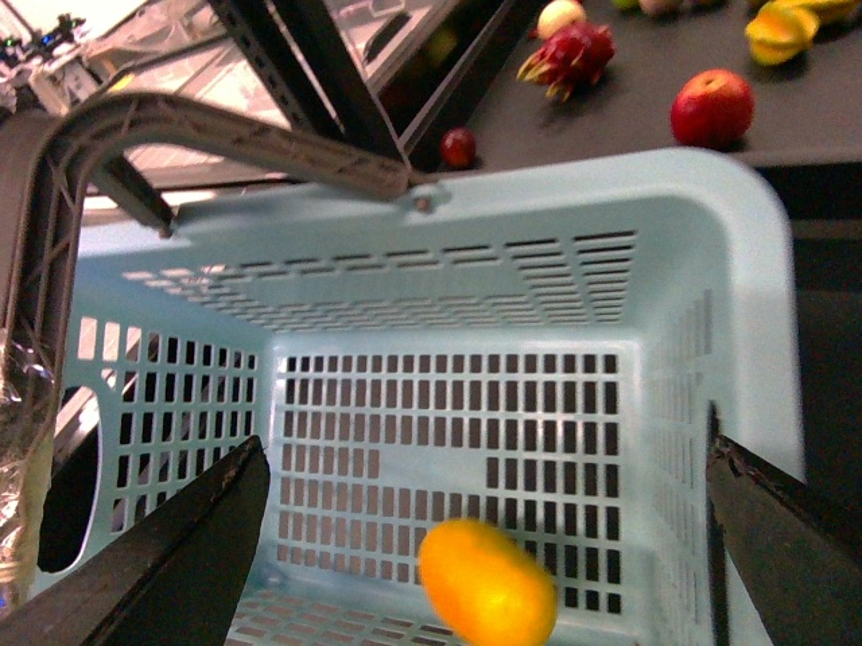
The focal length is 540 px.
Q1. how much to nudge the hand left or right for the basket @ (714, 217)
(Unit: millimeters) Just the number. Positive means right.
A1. +89

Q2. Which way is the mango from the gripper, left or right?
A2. right

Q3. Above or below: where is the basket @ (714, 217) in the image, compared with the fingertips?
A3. above

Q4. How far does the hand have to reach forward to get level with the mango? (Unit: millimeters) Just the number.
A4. 130

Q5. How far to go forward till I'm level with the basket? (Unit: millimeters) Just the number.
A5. 102

